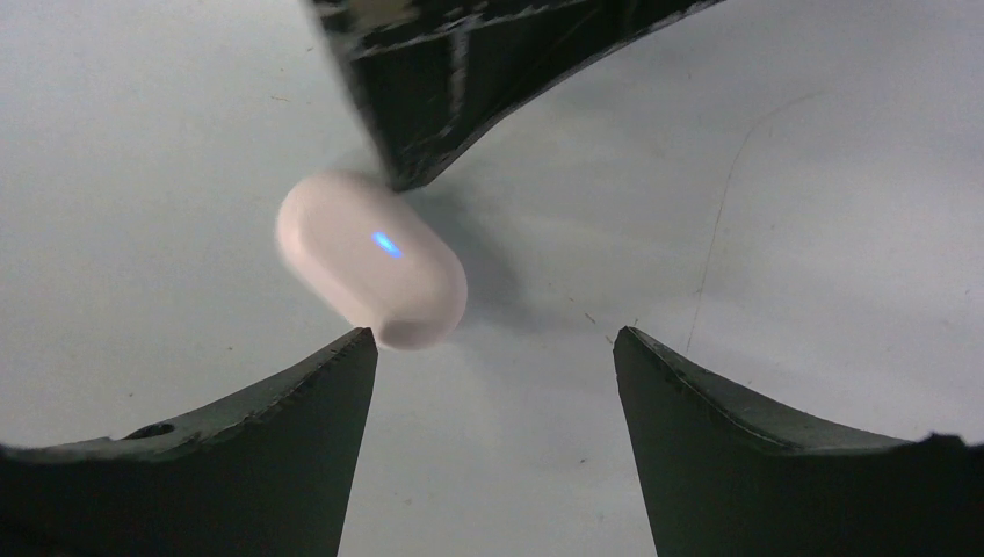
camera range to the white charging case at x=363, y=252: 0.154 m.
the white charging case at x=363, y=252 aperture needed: 0.040 m.
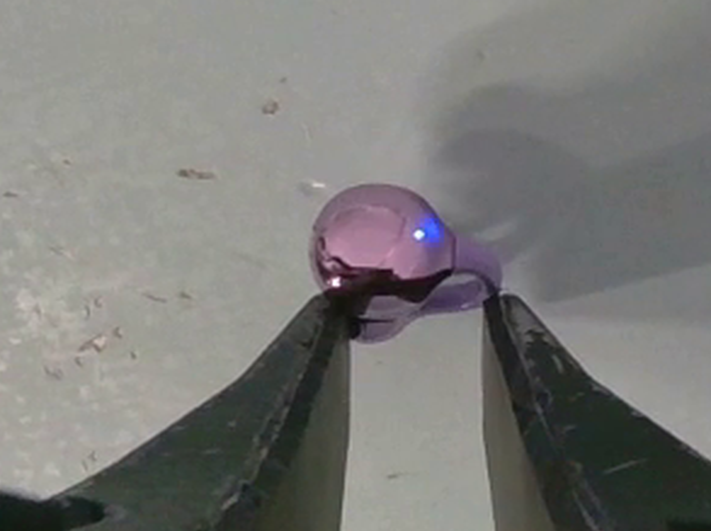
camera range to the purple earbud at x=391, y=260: 0.152 m.
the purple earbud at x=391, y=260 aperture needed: 0.021 m.
